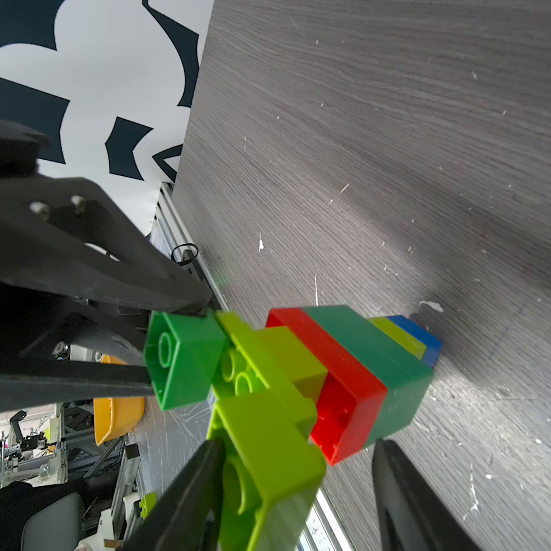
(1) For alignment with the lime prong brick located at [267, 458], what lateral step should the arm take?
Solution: Left 10 millimeters
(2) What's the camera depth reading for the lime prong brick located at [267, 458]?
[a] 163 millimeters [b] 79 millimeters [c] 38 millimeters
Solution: b
